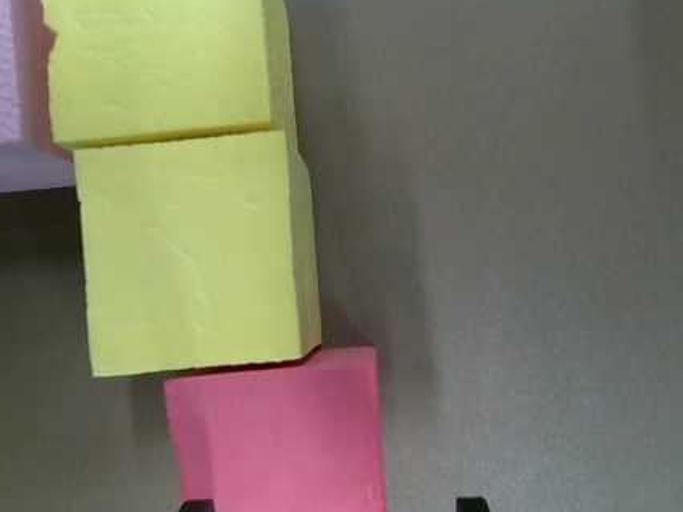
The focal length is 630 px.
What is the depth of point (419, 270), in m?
0.23
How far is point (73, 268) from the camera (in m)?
0.23
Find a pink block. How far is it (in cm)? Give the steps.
Location: (278, 444)
Endpoints: (181, 480), (382, 462)
Apparent size = √((382 − 181)² + (480 − 462)²) = 202 px
Physical size ≈ 5.5 cm
Distance from the camera = focal length × physical size / apparent size = 630 × 5.5 / 202 = 17.2 cm
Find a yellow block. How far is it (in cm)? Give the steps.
Location: (199, 239)
Endpoints: (189, 141), (208, 365)
Apparent size = √((208 − 189)² + (365 − 141)²) = 225 px
Physical size ≈ 6.2 cm
Distance from the camera = focal length × physical size / apparent size = 630 × 6.2 / 225 = 17.4 cm
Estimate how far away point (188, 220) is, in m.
0.17
